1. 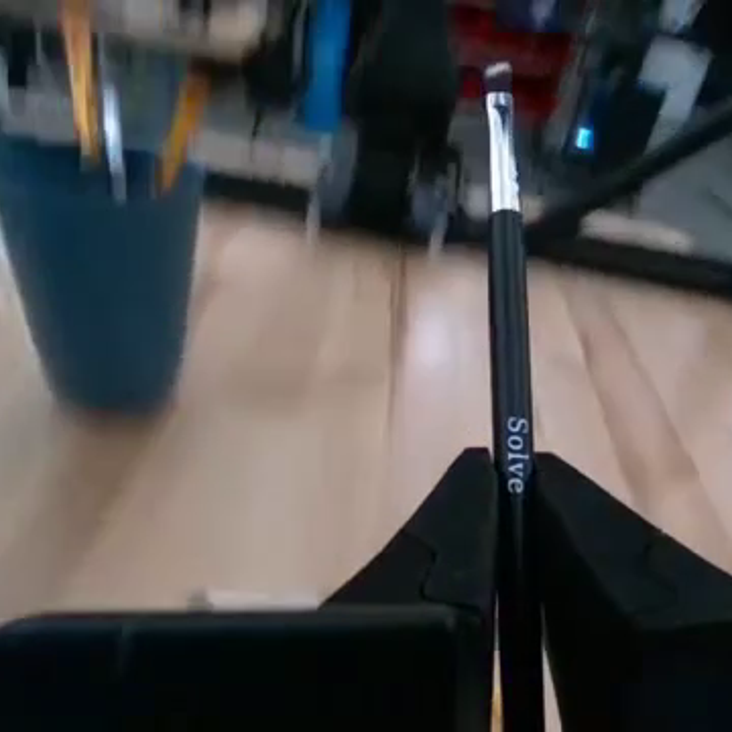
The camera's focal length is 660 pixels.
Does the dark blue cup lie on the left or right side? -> left
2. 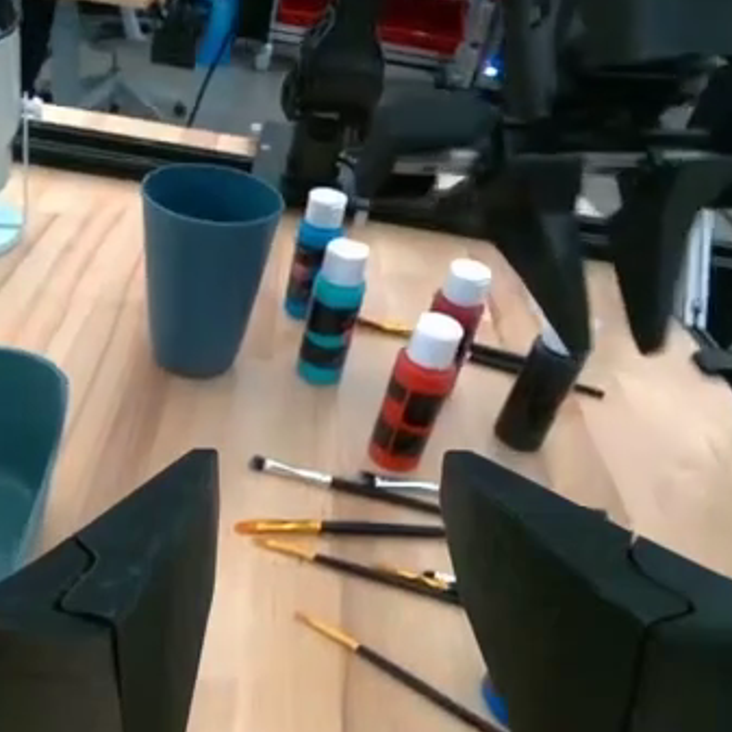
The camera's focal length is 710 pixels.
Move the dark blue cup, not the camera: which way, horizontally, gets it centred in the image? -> right
